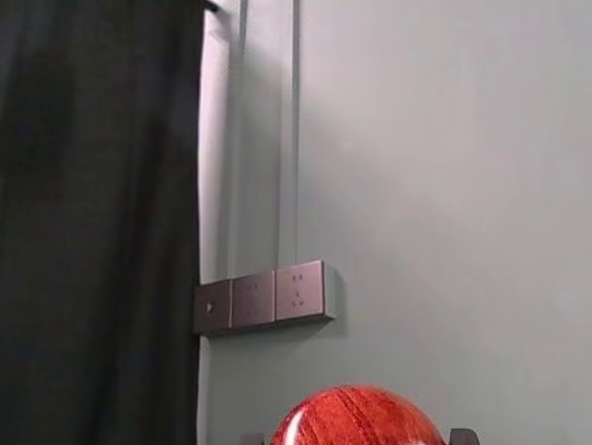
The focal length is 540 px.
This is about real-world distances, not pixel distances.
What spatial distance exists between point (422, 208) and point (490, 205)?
0.336 feet

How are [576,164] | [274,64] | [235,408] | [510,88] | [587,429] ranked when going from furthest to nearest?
[274,64]
[235,408]
[510,88]
[576,164]
[587,429]

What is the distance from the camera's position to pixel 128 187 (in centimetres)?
96.1

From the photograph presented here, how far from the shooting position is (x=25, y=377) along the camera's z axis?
0.77m

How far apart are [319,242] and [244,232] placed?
0.16m

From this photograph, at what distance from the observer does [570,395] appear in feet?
2.04

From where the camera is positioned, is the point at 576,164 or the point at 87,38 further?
the point at 87,38

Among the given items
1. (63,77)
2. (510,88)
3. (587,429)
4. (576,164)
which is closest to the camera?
(587,429)

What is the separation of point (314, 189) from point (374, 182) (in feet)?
0.37

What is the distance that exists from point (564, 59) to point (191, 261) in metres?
0.68

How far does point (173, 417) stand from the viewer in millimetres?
865

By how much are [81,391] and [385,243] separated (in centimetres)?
51.4

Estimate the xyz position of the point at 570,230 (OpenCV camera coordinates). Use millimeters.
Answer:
(358, 10, 682)

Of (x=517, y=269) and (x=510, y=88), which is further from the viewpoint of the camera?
(x=510, y=88)

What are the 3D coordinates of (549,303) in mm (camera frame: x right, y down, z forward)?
(325, 104, 669)

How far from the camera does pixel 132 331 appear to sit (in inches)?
34.79

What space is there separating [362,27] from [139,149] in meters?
0.46

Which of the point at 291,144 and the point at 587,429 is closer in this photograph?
the point at 587,429

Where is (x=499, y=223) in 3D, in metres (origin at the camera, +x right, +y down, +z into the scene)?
(0.284, 0.001, 0.736)

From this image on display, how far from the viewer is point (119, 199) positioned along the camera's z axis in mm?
943

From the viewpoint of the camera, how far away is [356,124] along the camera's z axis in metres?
0.93

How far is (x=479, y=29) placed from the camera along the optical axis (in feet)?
2.78

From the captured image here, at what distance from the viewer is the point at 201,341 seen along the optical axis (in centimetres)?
93.9
